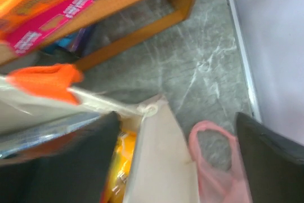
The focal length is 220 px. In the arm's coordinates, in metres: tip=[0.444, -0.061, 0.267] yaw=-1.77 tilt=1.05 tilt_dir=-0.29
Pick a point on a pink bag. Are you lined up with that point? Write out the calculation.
Pink bag: pixel (217, 182)
Going straight down, the gripper lands at: (160, 124)
Gap right in the image ≈ 0.105 m
Gap up in the image ≈ -0.103 m
Image right, in the arm's axes = (cos(yaw), sin(yaw)) = (cos(-1.77), sin(-1.77)) = (-0.198, -0.980)
Image up, in the arm's axes = (-sin(yaw), cos(yaw)) = (0.980, -0.198)
Move = gap right · image right + gap up · image up = 0.105 · (-0.198, -0.980) + (-0.103) · (0.980, -0.198) = (-0.122, -0.083) m
New position = tip + move = (0.444, -0.061) + (-0.122, -0.083) = (0.322, -0.144) m
Distance to move = √((-0.122)² + (-0.083)²) = 0.148 m
Lined up (within 0.02 m)? 0.148 ≥ 0.02, so no
